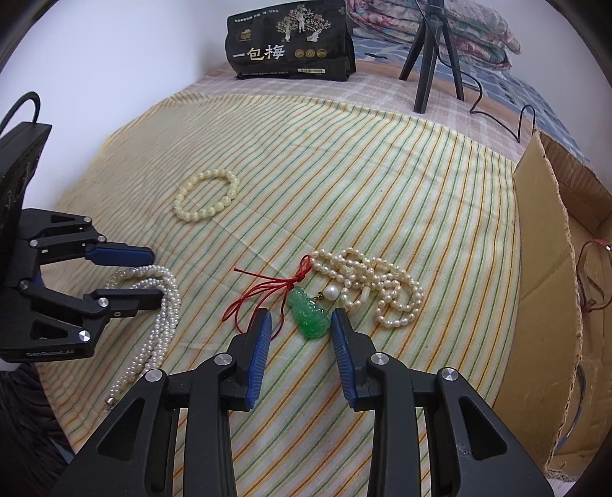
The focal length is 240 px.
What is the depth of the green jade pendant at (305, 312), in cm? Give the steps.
Real size ~ 1.6 cm
Edges: (294, 318), (320, 306)
Size in the image = sqrt((320 - 294)**2 + (318 - 306)**2) = 29 px
Distance from the camera = focal length * real size / size in the image = 240 * 1.6 / 29 = 13.2 cm
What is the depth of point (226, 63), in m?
0.427
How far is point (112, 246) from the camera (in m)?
0.136
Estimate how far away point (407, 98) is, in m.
0.252
